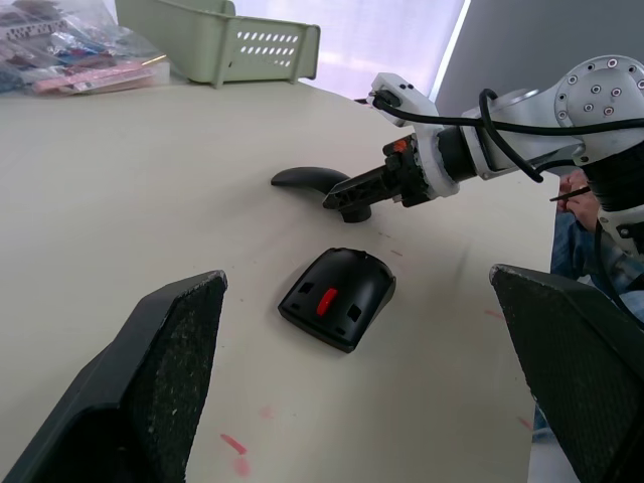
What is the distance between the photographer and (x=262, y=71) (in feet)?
2.44

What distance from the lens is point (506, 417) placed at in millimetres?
233

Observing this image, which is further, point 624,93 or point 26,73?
point 26,73

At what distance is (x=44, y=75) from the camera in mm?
491

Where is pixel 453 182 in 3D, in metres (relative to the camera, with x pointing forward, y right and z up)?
(0.330, 0.107, 0.052)

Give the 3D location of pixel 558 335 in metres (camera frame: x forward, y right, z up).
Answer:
(0.075, 0.044, -0.017)

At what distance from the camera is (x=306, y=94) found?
2.555 feet

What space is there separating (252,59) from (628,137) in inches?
24.10

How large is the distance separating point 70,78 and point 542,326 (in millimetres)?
609

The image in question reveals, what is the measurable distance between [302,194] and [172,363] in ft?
1.15

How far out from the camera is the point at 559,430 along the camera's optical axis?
0.244ft

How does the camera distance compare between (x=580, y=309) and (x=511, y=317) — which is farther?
(x=511, y=317)

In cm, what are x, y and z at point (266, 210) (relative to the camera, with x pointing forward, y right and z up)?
(36.6, -5.3, 3.1)

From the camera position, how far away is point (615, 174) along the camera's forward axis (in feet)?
0.93

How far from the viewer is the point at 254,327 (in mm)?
245

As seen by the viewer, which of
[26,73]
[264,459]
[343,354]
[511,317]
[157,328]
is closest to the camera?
[157,328]

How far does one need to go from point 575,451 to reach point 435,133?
283 mm

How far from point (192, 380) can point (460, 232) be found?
38.5 centimetres

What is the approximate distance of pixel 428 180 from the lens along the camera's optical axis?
0.33 metres

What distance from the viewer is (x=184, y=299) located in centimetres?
7.7

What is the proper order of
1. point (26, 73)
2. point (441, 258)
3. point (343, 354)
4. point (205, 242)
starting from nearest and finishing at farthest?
point (343, 354) < point (205, 242) < point (441, 258) < point (26, 73)

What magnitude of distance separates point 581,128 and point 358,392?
0.23 meters

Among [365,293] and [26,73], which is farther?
[26,73]
